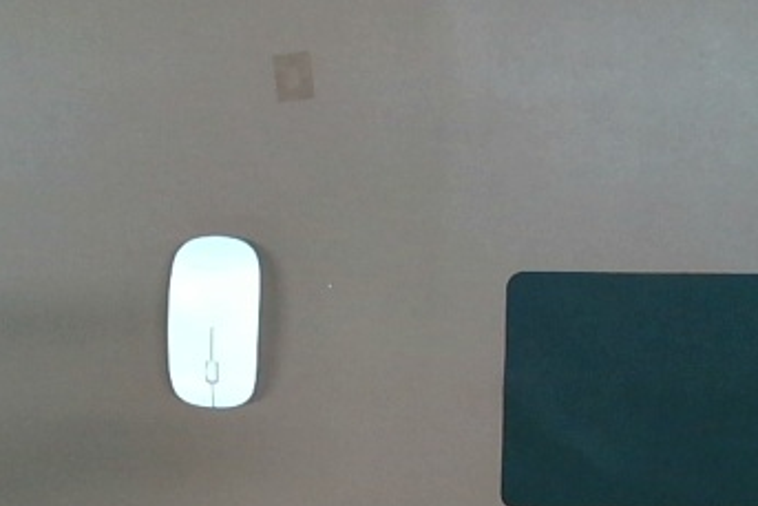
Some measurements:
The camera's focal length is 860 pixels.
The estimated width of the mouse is 2in.
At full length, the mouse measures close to 4in.
